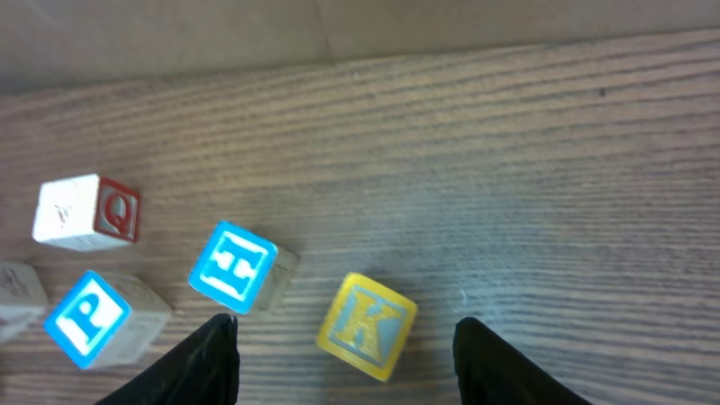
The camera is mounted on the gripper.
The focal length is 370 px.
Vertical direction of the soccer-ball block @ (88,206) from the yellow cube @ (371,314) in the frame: up
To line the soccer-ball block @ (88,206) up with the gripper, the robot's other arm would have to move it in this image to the right.
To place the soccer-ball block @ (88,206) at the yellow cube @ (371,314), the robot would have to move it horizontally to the right in the image.
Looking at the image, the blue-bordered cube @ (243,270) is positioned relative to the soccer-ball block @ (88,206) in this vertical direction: down.
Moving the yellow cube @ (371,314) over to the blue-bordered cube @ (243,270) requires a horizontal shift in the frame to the left.
